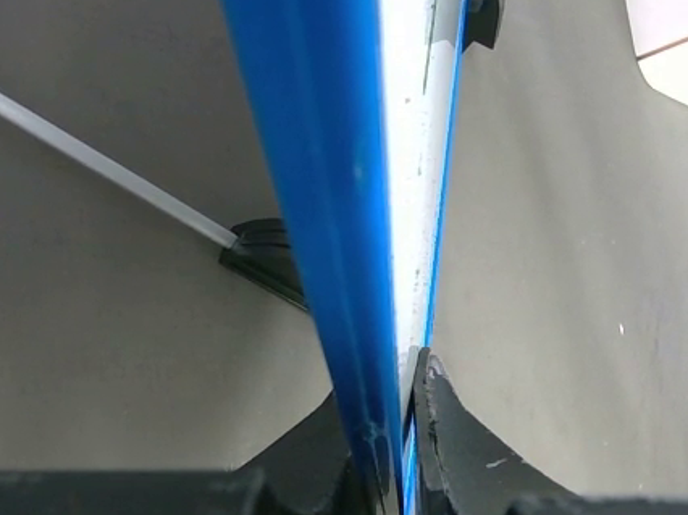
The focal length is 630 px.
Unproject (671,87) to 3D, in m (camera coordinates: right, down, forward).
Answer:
(0.237, -0.123, 0.444)

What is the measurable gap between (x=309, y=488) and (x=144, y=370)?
0.359 ft

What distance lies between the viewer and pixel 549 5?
353mm

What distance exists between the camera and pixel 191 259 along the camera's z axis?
186 mm

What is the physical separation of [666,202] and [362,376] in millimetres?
416

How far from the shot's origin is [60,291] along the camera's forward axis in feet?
0.529

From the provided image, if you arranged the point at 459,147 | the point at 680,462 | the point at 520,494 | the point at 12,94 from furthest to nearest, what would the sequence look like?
the point at 680,462
the point at 459,147
the point at 12,94
the point at 520,494

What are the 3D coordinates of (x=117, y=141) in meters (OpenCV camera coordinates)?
(-0.061, -0.031, 0.177)

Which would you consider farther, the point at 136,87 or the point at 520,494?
the point at 136,87

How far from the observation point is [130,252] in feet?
0.571

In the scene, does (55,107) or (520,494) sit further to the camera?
(55,107)

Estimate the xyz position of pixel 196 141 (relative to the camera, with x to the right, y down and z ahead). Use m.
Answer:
(-0.044, -0.034, 0.193)

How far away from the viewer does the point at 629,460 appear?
338 mm

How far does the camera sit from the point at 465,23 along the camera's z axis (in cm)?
25.9

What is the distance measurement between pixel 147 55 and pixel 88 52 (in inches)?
0.67

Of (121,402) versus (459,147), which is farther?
(459,147)

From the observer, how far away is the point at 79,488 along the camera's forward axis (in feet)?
0.113

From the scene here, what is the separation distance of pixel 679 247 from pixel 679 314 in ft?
0.160

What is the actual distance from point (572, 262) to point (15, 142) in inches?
10.37

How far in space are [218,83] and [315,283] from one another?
6.06 inches

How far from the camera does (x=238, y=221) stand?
0.650ft

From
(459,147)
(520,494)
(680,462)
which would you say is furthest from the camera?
(680,462)

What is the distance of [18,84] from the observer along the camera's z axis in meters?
0.163
